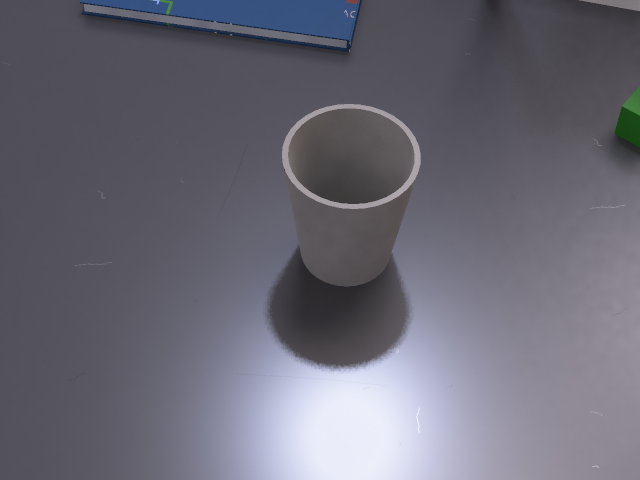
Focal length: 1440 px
Estimate the real-world distance between the surface at 134,258 and the cup at 349,173.
[a] 0.069 m
[b] 0.122 m
b
Which object has the greater depth, the surface at 373,223 or the surface at 620,126?
[a] the surface at 620,126
[b] the surface at 373,223
a
I need to know: is the cup at 349,173 over 1 m from the camera?
[a] No
[b] Yes
a
